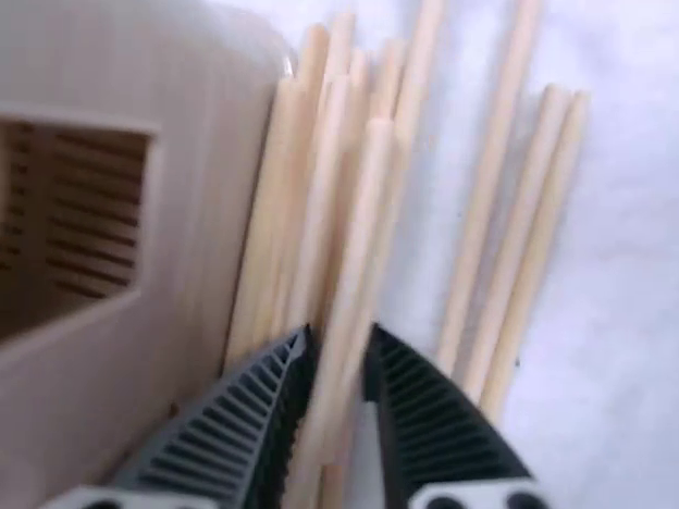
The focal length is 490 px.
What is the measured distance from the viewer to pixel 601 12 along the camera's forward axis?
0.106 m

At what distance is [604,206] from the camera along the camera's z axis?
11.4cm

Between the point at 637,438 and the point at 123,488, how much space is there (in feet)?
0.388

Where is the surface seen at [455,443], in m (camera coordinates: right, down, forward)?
(0.021, 0.035, 0.092)

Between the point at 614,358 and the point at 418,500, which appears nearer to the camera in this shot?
the point at 418,500

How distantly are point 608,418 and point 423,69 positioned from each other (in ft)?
0.316

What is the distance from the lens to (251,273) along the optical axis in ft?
0.398

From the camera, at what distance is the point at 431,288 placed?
5.01 inches

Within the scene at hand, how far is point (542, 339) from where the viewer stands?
0.403 ft

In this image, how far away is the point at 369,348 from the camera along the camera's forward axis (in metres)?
0.117

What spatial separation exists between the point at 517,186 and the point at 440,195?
0.058 ft

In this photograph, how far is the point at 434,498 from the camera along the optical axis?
0.250 feet

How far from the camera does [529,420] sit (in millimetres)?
127

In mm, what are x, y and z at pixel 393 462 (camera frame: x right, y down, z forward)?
(10, 38, 90)

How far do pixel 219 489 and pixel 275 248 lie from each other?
0.183ft

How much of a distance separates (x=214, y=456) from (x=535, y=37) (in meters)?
0.108

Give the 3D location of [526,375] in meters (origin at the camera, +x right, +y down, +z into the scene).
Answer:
(0.047, 0.030, 0.125)

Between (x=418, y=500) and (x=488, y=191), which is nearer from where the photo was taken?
(x=418, y=500)

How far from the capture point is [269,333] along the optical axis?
0.124 meters
